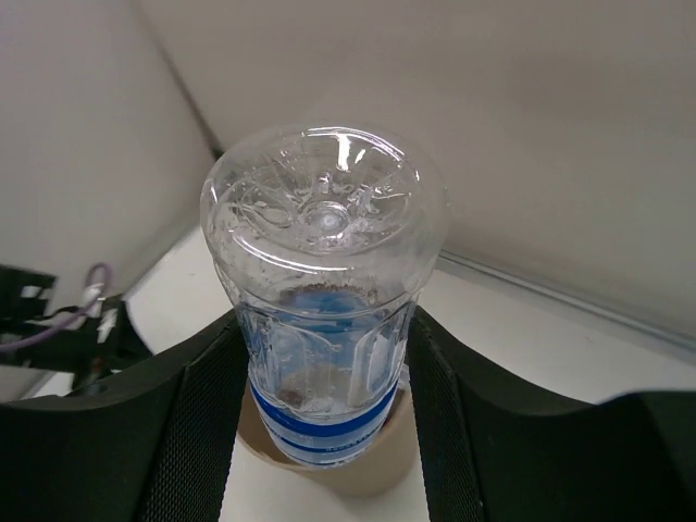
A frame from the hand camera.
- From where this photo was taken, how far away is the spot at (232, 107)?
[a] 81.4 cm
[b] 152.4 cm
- a
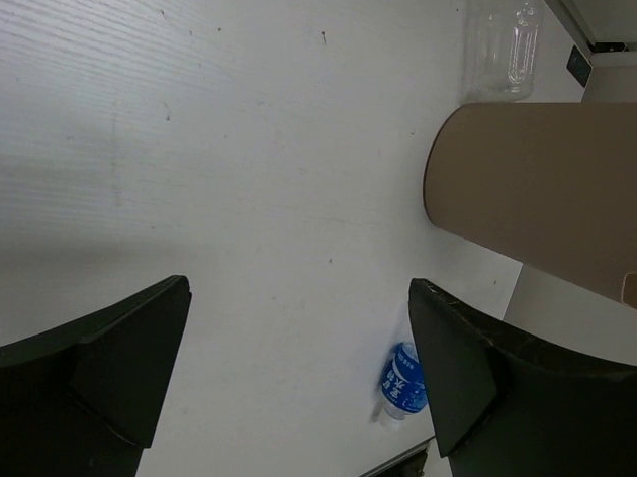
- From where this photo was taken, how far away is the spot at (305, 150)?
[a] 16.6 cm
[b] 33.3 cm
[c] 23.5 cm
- b
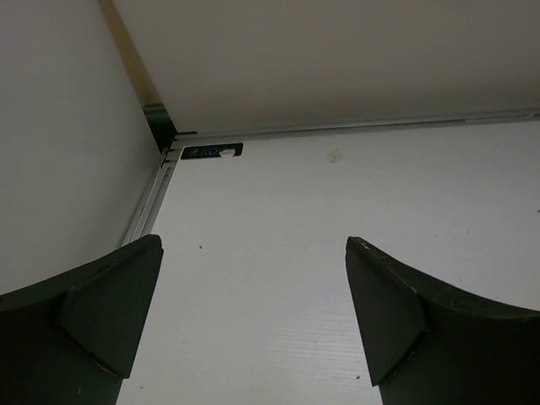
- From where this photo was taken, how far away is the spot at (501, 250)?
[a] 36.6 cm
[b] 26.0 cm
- a
